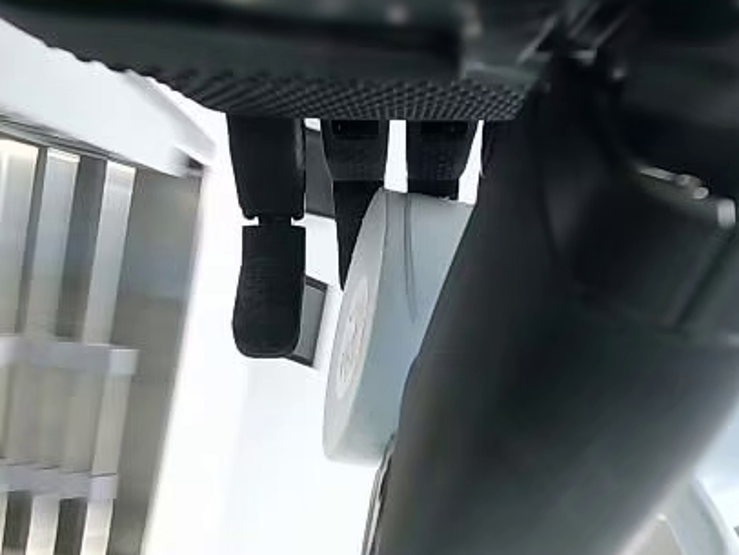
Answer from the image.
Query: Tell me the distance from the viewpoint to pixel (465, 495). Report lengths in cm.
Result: 6.0 centimetres.
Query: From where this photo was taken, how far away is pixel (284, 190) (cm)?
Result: 13.5 centimetres.
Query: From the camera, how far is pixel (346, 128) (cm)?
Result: 12.1 centimetres.
